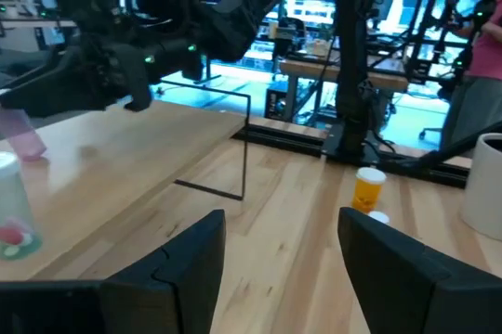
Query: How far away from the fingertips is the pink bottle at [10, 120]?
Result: 11.1 in
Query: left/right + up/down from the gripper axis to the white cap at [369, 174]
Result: right: 7.1 in; down: 4.8 in
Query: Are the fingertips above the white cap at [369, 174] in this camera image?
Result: no
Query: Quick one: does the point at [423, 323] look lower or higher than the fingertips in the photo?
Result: lower
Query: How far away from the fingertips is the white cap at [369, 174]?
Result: 16.9 in
